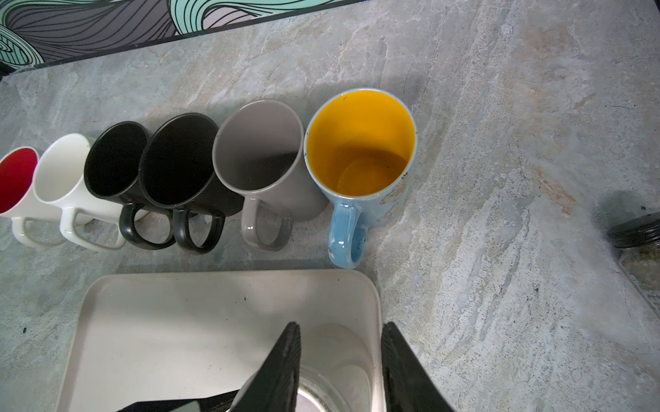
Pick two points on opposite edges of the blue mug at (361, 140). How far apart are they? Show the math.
Physical span ≈ 11.2 cm
Endpoints: (328, 235), (380, 89)
Span in pixels = √((380 − 328)² + (235 − 89)²) = 155 px
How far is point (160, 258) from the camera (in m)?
0.309
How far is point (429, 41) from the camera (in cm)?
31.6
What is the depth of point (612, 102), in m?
0.252
